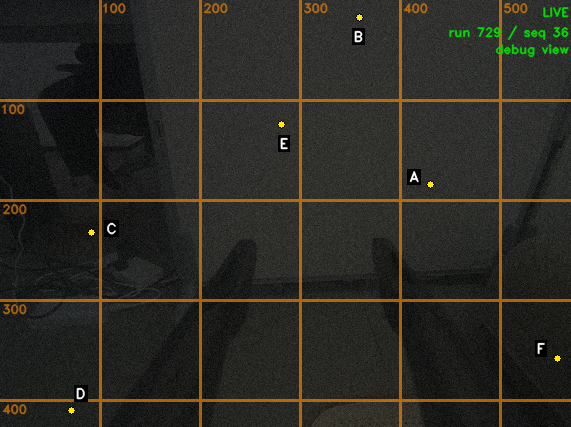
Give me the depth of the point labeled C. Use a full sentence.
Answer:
Along the camera's viewing axis, the point labeled C is 123.1 cm out.
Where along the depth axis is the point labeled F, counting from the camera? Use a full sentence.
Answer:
Relative to the camera, the point labeled F sits at a depth of 41.6 cm.
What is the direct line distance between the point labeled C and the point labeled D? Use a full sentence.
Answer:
The actual distance between the point labeled C and the point labeled D is close to 79.5 cm.
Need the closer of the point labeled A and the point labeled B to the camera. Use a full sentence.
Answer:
Between the point labeled A and the point labeled B, the one more in the foreground is the point labeled B.
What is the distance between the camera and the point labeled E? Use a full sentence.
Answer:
The image puts the point labeled E at a depth of 62.5 cm.
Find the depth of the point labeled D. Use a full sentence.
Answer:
The distance between the lens and the point labeled D is 58.9 cm.
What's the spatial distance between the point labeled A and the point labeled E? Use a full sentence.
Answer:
The straight-line distance between the point labeled A and the point labeled E is 40.4 cm.
